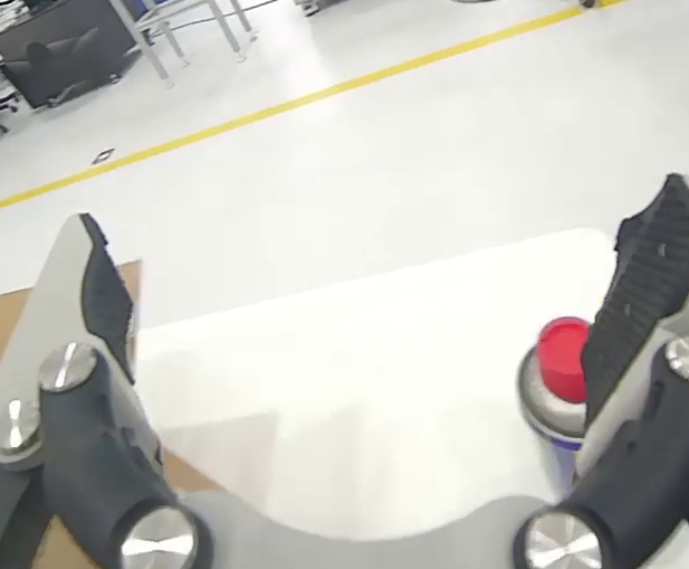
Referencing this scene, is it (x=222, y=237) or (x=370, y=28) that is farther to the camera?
(x=370, y=28)

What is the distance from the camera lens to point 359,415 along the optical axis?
0.516 meters

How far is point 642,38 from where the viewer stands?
1752 mm

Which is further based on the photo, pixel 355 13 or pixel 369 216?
pixel 355 13

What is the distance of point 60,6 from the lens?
370.6cm

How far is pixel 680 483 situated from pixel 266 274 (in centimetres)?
175.6

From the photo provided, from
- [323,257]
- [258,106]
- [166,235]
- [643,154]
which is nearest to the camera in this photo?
[643,154]

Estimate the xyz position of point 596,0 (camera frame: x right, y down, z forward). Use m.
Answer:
(1.089, -1.225, 2.060)

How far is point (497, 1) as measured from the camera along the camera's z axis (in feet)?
8.092

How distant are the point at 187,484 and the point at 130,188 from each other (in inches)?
102.64

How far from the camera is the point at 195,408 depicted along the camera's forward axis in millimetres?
609

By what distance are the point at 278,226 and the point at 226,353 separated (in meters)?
1.337

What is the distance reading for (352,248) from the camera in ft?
5.550

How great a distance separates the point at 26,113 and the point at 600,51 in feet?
15.995

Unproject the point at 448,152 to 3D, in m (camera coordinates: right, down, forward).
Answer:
(0.346, -0.462, 1.820)

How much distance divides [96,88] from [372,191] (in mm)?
3523

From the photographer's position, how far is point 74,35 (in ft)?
12.818

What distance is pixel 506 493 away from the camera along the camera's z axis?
42.0cm

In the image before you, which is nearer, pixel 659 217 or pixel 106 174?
pixel 659 217

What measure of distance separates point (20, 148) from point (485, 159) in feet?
12.473

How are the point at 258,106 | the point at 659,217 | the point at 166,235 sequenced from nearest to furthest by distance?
the point at 659,217 < the point at 166,235 < the point at 258,106

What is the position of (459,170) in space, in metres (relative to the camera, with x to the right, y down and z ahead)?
(0.365, -0.377, 1.727)

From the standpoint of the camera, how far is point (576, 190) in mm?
1441
